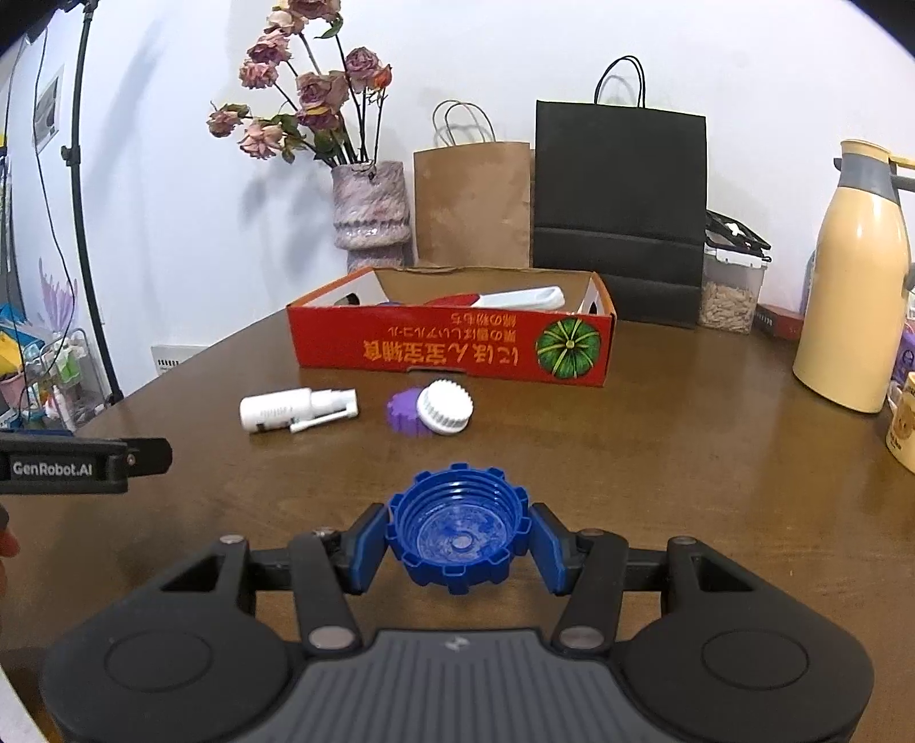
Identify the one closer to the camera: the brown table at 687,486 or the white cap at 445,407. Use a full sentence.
When the brown table and the white cap at 445,407 are compared by distance to the camera, the closer is the brown table.
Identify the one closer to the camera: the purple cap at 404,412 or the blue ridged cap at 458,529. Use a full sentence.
When the purple cap at 404,412 and the blue ridged cap at 458,529 are compared by distance to the camera, the closer is the blue ridged cap.
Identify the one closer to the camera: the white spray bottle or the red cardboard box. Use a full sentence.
When the white spray bottle and the red cardboard box are compared by distance to the camera, the closer is the white spray bottle.
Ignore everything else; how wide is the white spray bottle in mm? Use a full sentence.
To fit around the white spray bottle, the fingers should spread 33mm.
